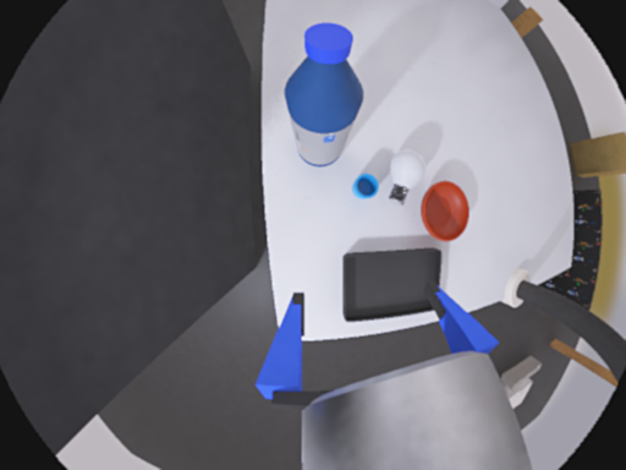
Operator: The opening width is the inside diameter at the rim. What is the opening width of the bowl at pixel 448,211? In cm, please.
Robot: 9.0
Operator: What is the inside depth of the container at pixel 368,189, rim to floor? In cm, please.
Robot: 2.8
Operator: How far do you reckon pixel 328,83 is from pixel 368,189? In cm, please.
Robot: 20.5
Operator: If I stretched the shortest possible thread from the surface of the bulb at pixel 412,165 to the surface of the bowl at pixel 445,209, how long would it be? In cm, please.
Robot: 1.9
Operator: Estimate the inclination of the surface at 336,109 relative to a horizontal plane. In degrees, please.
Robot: 63
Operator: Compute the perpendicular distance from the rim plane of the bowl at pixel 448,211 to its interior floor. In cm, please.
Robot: 2.8
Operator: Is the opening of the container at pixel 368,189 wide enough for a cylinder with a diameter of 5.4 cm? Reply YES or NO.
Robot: NO
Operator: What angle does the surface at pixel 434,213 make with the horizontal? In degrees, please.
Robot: 0
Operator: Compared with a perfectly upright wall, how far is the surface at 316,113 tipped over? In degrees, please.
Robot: 27
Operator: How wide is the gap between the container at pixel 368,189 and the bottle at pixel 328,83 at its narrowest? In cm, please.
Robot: 4.1
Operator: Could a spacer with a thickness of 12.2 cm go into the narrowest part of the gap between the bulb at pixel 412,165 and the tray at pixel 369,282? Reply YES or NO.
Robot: NO
